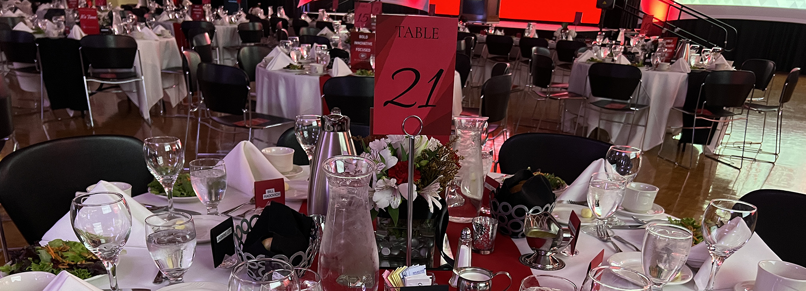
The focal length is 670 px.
**how big is the red signage card at pixel (414, 74) lengthwise
Round it. Tell me briefly.**
I'd put the red signage card at pixel (414, 74) at 7 inches.

**Planning a pinch grasp on the wine glass at pixel (165, 162): how wide is it? Round it. Tell me briefly.**
Probably around 3 inches.

**which is deeper the wine glass at pixel (165, 162) or the black napkin at pixel (280, 232)
Tell me briefly.**
The wine glass, by depth.

**Which object has the greater depth, the red signage card at pixel (414, 74) or the white napkin at pixel (136, 219)? Tell me briefly.**
The white napkin sits farther back.

**Would the red signage card at pixel (414, 74) make it through a 2 inches-wide passage?**
No.

